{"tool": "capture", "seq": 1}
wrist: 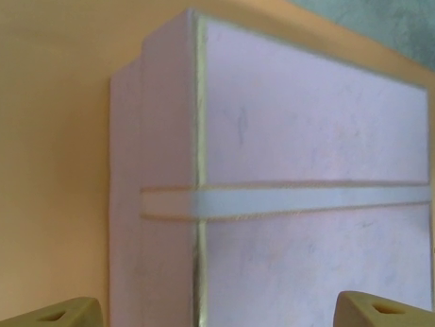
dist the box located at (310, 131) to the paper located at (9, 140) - 11.2 cm.
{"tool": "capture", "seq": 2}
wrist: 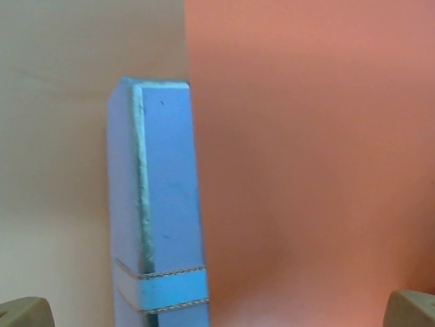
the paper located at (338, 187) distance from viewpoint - 12.1 cm.
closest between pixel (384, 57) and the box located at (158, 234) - The box located at (158, 234).
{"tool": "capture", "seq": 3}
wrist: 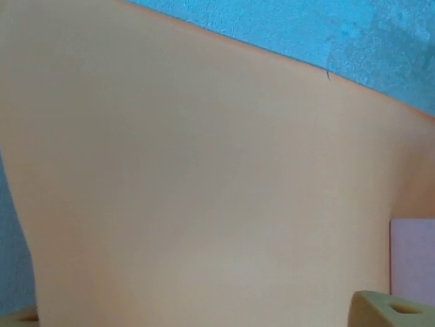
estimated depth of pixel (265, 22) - 18.5 cm.
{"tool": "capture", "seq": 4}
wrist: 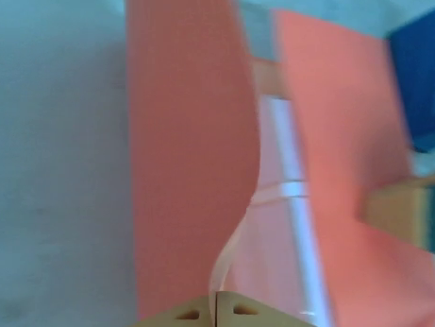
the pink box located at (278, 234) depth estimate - 20.2 cm.
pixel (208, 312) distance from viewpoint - 7.9 cm.
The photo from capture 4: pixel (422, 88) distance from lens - 41.9 cm.
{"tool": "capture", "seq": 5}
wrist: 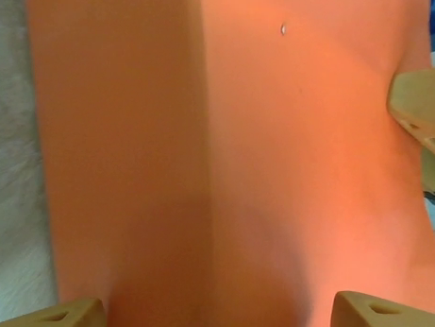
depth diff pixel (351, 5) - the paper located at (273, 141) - 2.8 cm.
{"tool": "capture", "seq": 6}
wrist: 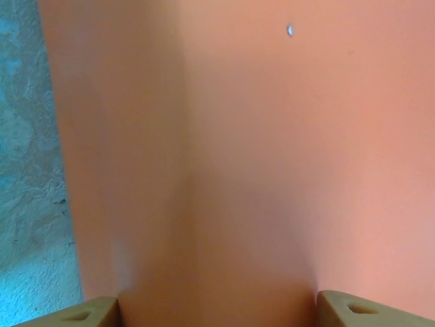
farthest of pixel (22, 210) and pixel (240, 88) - Pixel (22, 210).
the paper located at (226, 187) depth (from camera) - 8.3 cm.
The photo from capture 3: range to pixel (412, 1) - 25.3 cm.
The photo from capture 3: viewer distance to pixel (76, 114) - 13.0 cm.
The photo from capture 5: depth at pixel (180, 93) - 8.0 cm.
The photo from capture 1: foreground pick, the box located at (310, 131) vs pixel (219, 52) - Pixel (219, 52).
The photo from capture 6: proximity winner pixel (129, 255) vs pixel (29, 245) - Pixel (129, 255).
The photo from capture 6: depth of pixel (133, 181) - 8.5 cm.
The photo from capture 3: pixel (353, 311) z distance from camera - 9.3 cm.
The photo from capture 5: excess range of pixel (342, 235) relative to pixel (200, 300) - 3.7 cm.
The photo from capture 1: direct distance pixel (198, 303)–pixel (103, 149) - 8.5 cm.
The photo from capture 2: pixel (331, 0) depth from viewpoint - 12.5 cm.
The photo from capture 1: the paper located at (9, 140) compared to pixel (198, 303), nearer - Pixel (198, 303).
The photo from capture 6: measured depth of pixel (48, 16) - 10.2 cm.
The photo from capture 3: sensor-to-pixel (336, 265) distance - 18.8 cm.
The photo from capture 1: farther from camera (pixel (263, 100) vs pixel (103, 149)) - Pixel (103, 149).
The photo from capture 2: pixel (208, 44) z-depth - 11.1 cm.
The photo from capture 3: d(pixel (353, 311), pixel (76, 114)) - 10.8 cm.
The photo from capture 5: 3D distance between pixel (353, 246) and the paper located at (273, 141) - 5.5 cm.
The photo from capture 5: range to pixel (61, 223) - 10.5 cm.
